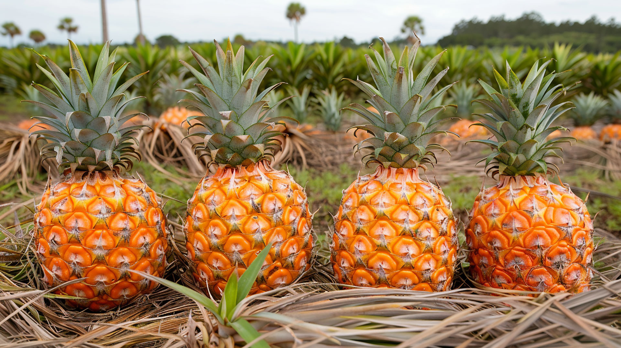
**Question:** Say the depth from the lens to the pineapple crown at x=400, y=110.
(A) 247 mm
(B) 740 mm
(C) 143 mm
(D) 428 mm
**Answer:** (D)

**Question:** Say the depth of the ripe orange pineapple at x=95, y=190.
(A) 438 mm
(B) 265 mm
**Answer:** (A)

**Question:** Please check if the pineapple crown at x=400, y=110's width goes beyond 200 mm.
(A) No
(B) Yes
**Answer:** (A)

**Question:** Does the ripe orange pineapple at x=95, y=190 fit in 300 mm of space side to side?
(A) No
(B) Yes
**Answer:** (B)

